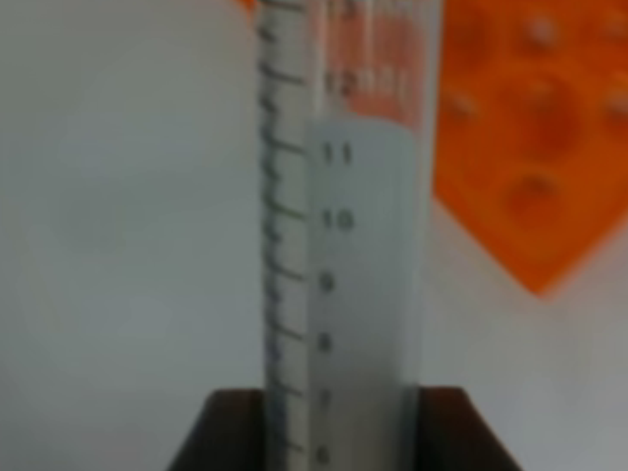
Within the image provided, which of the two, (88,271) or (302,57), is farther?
(88,271)

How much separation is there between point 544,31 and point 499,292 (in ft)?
0.280

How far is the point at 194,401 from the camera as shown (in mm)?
347

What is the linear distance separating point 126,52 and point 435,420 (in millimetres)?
309

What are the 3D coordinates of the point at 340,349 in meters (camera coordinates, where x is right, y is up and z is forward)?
(0.003, -0.011, 0.100)

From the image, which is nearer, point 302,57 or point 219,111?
point 302,57

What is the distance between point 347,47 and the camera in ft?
0.295

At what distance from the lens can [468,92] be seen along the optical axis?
1.044 ft

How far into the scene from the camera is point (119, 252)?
0.371 metres

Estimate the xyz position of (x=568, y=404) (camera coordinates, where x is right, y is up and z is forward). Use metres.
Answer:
(0.080, -0.053, 0.332)

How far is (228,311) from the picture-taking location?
35.8 centimetres

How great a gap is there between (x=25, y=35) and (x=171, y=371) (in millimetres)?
147

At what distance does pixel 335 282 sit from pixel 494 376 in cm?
25.0

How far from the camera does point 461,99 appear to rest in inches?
12.52

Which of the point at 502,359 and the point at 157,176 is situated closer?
the point at 502,359

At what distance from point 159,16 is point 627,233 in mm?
189

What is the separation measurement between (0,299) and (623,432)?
0.216 metres

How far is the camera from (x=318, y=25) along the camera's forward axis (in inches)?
3.53

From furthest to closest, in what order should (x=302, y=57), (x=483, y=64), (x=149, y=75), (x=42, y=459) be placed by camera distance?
(x=149, y=75) > (x=42, y=459) > (x=483, y=64) > (x=302, y=57)

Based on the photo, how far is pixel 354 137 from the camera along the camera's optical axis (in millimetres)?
93

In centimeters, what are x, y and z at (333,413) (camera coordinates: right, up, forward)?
(0.2, -1.7, 10.3)

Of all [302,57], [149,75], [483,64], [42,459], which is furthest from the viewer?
[149,75]

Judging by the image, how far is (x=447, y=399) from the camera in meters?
0.114
